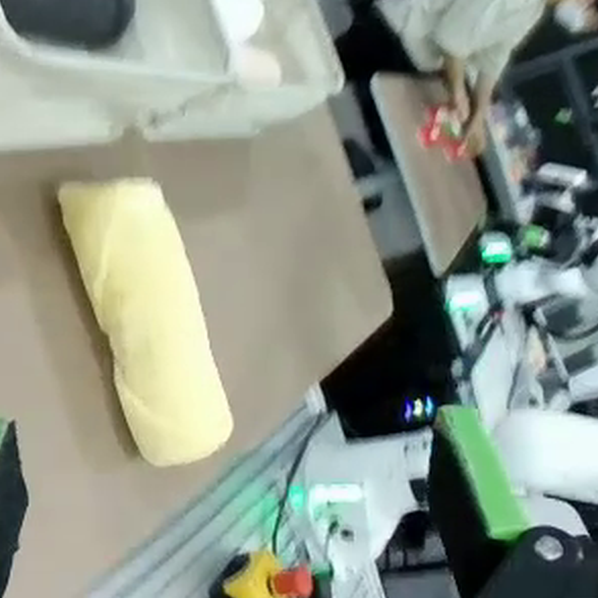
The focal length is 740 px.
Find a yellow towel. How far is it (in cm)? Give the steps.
Location: (121, 224)
Endpoints: (107, 183), (195, 460)
Span in pixels = √((195 − 107)² + (460 − 183)²) = 291 px
Real span ≈ 21.1 cm
Depth = focal length × real span ÷ span in pixels = 740 × 21.1 ÷ 291 = 53.7 cm
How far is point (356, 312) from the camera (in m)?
1.016
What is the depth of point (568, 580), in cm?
8.6
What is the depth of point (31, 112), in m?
0.480
